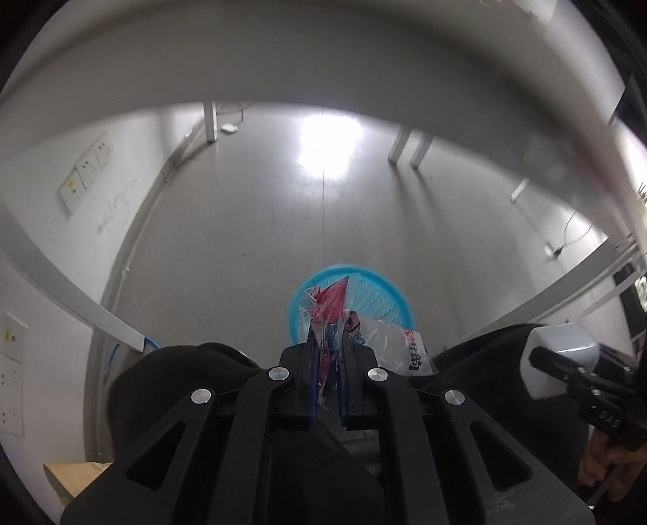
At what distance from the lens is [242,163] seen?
103.9 cm

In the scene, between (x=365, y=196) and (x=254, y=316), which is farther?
(x=365, y=196)

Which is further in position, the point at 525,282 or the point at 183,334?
the point at 525,282

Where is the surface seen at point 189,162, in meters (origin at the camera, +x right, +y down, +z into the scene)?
(-0.655, -0.502, 0.982)

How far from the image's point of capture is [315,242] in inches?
34.76

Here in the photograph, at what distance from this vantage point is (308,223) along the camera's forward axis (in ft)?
3.026

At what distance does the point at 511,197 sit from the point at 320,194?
166.4 cm

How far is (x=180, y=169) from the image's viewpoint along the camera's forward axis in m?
0.948

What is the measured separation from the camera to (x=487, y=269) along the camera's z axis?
1.024 metres

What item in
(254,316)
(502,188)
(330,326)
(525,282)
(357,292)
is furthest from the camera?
(502,188)

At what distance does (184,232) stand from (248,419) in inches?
35.23

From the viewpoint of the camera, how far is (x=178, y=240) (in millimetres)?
762

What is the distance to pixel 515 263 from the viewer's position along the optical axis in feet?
3.689

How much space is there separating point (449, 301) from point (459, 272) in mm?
177

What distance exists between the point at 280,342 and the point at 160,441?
0.653 metres

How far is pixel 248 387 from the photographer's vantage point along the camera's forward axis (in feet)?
0.227

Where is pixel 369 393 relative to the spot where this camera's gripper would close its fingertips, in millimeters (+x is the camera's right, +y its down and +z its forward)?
(14, 5, -60)

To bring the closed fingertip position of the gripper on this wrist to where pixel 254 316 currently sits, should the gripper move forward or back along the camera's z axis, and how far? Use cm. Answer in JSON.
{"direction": "forward", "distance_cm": 56.2}

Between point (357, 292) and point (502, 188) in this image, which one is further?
point (502, 188)

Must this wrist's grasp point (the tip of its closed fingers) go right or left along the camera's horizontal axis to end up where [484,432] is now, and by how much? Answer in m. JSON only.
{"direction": "right", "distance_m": 0.045}

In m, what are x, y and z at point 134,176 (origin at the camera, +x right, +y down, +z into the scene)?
(-0.670, -0.317, 0.629)

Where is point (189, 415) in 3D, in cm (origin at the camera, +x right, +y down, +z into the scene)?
(-4.0, 4.3, 5.5)

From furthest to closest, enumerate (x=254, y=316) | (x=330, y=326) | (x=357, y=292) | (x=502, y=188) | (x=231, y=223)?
(x=502, y=188) > (x=231, y=223) > (x=254, y=316) > (x=357, y=292) > (x=330, y=326)

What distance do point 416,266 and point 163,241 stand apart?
0.954 meters

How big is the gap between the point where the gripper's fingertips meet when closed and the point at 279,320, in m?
0.601

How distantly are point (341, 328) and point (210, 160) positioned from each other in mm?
1194

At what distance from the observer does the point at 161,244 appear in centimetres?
73.8
